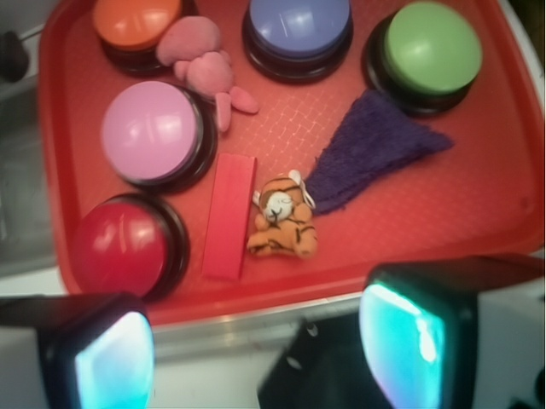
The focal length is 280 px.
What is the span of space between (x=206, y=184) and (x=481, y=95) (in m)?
0.23

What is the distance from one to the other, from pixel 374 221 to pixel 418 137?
0.220ft

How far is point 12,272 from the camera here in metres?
0.23

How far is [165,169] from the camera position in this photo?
0.19 m

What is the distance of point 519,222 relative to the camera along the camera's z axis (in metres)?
0.20

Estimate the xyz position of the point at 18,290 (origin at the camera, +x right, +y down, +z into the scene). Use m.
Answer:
(-0.213, 0.073, 0.230)

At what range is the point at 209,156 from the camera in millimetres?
210

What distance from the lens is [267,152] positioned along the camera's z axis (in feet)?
0.72

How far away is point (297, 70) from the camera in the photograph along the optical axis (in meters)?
0.20

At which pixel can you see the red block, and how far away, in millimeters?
(229, 216), 204 millimeters

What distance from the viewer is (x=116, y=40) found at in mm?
194

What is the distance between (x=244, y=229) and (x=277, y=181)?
42 millimetres

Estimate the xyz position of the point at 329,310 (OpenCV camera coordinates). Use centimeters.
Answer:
(5.0, 7.2, 19.8)

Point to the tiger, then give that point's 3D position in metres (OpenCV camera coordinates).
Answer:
(281, 228), at (0.015, 0.014, 0.191)

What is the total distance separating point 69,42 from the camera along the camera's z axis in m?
0.23

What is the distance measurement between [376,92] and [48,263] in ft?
0.97
